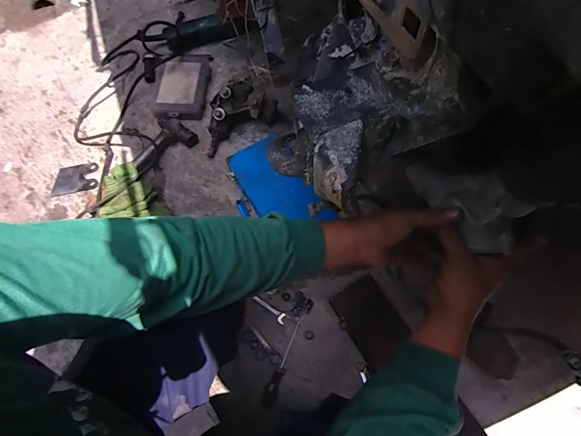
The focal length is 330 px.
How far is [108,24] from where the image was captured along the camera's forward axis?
1128 mm

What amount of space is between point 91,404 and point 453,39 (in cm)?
40.8

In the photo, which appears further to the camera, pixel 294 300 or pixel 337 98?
pixel 294 300

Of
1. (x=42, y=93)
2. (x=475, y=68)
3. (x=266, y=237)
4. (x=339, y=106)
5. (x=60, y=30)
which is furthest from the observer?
(x=60, y=30)

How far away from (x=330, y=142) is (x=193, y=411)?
1.299 feet

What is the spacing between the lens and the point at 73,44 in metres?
1.108

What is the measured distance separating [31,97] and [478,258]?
50.57 inches

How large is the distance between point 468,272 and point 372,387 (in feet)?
0.559

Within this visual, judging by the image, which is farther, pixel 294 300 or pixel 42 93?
pixel 42 93

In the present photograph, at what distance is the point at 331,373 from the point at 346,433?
1.248ft

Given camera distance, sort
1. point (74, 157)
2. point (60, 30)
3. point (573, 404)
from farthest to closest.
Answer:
point (60, 30) → point (74, 157) → point (573, 404)

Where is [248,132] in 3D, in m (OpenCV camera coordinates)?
(-0.115, -0.236, 0.901)

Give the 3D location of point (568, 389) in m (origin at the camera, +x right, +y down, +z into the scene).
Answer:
(0.592, 0.364, 0.697)

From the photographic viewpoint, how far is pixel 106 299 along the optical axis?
0.938ft

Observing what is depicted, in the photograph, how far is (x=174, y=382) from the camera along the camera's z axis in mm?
428

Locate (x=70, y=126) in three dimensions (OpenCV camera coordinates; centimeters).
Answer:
(-65.1, -26.9, 97.0)

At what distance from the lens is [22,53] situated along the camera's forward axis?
43.36 inches

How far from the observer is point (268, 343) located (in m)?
0.725

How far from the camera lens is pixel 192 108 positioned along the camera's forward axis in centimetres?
87.8

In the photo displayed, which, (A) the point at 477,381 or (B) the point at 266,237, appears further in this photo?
(A) the point at 477,381

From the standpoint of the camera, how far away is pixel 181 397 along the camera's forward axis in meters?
0.437

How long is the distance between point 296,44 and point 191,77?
0.345 m

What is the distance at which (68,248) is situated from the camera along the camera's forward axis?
273 millimetres
